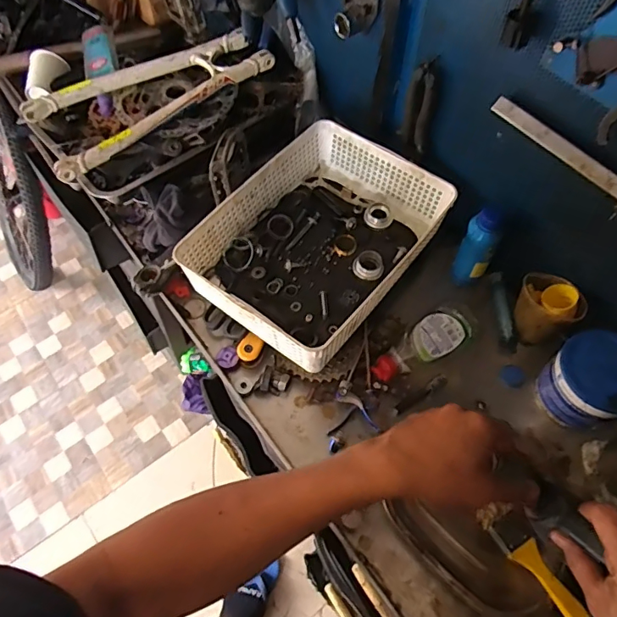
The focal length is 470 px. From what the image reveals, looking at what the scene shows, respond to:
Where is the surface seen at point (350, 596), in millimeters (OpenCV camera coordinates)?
(68, 469, 774)

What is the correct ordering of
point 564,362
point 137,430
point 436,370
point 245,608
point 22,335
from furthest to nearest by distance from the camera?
point 22,335 > point 137,430 > point 245,608 > point 436,370 > point 564,362

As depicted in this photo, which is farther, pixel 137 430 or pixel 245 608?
pixel 137 430

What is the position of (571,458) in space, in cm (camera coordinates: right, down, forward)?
(33.3, 18.9, 60.1)

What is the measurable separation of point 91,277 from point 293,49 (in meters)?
1.272

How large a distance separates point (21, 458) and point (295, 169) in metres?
1.275

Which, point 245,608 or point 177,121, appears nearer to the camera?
point 177,121

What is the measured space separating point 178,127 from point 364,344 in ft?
1.422

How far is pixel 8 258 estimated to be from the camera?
5.846ft

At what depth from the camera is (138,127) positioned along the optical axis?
701mm

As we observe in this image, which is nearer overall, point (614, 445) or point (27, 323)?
point (614, 445)

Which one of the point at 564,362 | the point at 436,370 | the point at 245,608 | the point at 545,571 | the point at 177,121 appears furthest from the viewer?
the point at 245,608

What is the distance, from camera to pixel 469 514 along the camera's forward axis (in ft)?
1.856

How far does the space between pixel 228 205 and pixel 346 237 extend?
176mm

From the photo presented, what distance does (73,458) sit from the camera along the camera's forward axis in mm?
1421

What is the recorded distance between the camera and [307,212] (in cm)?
72.6

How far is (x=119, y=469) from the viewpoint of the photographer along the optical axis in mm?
1409

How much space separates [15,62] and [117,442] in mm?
1030

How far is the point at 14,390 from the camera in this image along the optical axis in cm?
153.0

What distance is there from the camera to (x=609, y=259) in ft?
1.914

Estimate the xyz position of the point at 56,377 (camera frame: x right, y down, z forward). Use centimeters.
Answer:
(-82.6, 22.6, 155.5)

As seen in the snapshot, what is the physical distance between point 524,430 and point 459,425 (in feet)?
0.894

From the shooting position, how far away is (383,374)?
630 millimetres
